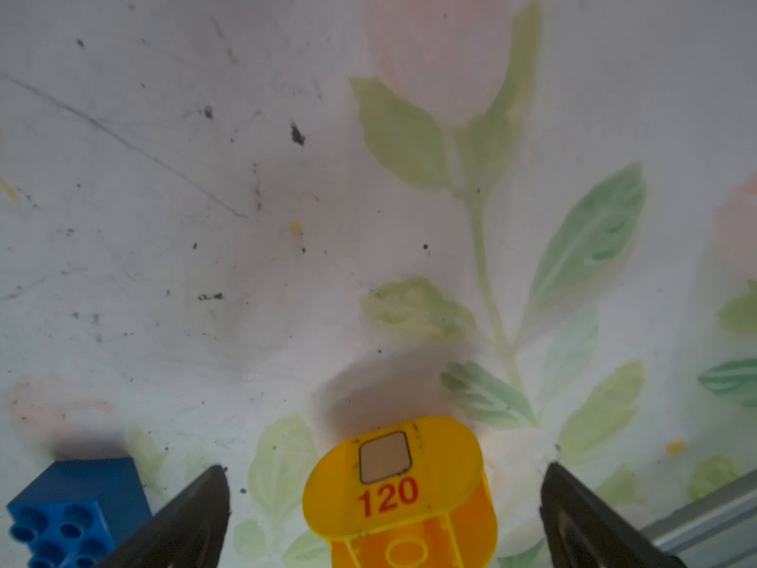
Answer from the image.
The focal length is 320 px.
If a crop mistakenly cut the blue lego seen at (82, 507) out of the photo, which half was removed, right or left?
a. left
b. right
a
If the arm carries something sideways from the blue lego seen at (82, 507) to the yellow lego seen at (398, 505), which direction does it move across the picture, left or right?
a. right
b. left
a
